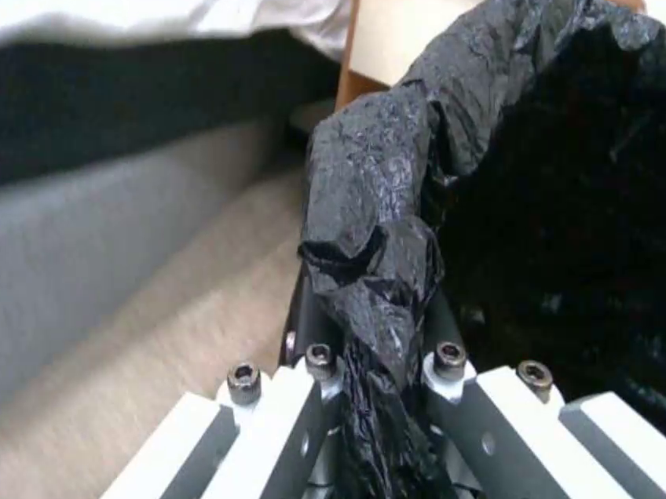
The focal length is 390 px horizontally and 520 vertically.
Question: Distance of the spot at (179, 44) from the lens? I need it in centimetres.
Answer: 47.6

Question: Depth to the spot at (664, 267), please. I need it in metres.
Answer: 0.193

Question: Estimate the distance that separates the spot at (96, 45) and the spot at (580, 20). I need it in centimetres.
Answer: 42.2

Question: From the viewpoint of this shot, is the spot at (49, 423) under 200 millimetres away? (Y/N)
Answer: N

